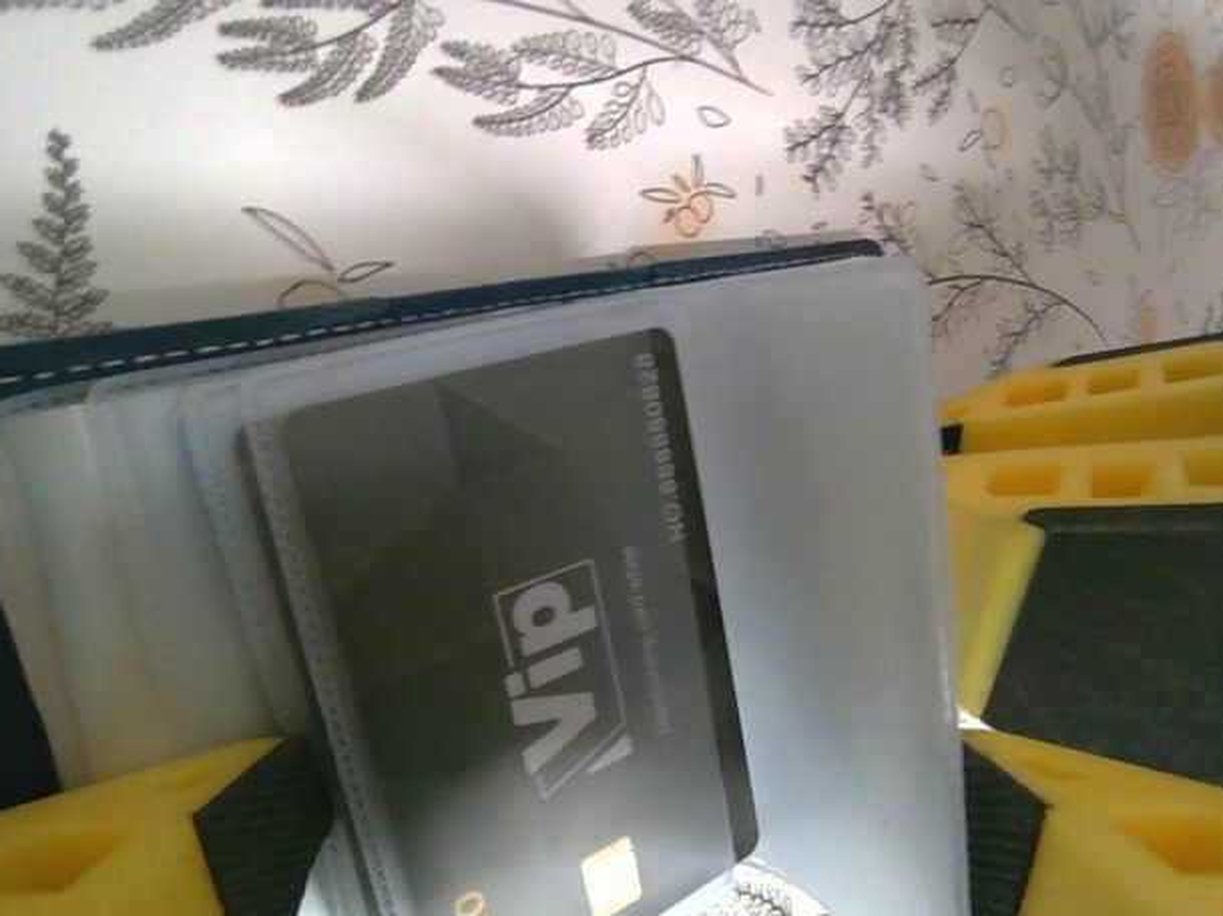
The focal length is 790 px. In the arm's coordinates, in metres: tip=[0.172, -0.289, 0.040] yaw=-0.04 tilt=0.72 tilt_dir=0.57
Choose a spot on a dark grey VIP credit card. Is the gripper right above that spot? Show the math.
Dark grey VIP credit card: at (503, 513)
Spot straight below the gripper: (554, 734)
Error right in the image ≈ -0.007 m
Error up in the image ≈ 0.031 m
Image right, in the arm's axes = (cos(yaw), sin(yaw)) = (cos(-0.04), sin(-0.04)) = (0.999, -0.040)
Image up, in the arm's axes = (-sin(yaw), cos(yaw)) = (0.040, 0.999)
Move = error right × image right + error up × image up = -0.007 × (0.999, -0.040) + 0.031 × (0.040, 0.999) = (-0.006, 0.031) m
Target = tip + move = (0.172, -0.289) + (-0.006, 0.031) = (0.166, -0.258) m
Length of the move = √((-0.006)² + 0.031²) = 0.032 m
Lined up (within 0.02 m)? 0.032 ≥ 0.02, so no
